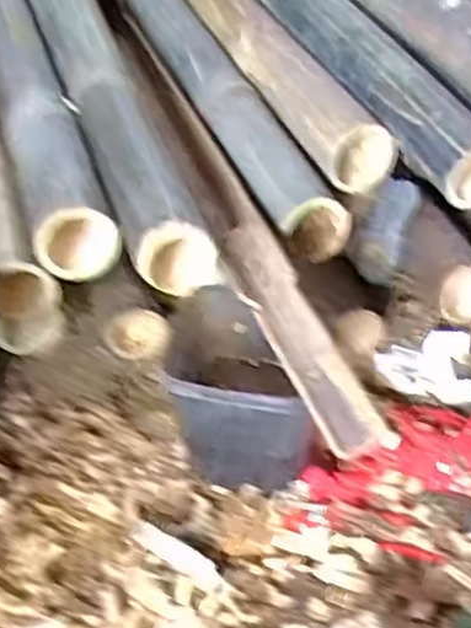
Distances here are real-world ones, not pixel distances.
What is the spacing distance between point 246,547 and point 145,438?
0.460 ft

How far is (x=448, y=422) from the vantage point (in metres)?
0.687

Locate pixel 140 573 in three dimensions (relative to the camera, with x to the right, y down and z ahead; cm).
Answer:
(-6.7, 18.1, 59.0)

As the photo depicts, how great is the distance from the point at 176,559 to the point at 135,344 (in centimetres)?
23.4

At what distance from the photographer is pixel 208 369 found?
65.8 cm

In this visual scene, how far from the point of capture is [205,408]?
0.581 m

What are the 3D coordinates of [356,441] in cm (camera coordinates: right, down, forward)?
(7.2, 7.7, 50.5)

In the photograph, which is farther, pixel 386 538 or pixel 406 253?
pixel 406 253

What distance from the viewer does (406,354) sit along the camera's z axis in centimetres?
76.0

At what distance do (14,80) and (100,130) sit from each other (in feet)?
0.400

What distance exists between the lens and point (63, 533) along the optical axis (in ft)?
2.092

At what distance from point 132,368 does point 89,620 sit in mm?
243

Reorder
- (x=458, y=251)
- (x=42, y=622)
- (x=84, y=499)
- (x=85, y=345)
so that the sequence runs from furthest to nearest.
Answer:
(x=85, y=345) > (x=458, y=251) > (x=84, y=499) > (x=42, y=622)

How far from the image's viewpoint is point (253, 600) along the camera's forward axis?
0.572 metres

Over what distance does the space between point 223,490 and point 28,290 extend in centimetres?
21.2

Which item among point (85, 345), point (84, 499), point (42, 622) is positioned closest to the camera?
point (42, 622)

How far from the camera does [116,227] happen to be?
0.636m

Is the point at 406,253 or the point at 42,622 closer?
the point at 42,622

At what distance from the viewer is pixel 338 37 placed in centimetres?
76.0

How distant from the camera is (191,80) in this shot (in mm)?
821

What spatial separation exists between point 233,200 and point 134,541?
0.900 feet

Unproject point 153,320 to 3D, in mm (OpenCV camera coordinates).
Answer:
(-70, 7, 763)

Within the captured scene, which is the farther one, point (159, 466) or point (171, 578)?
point (159, 466)
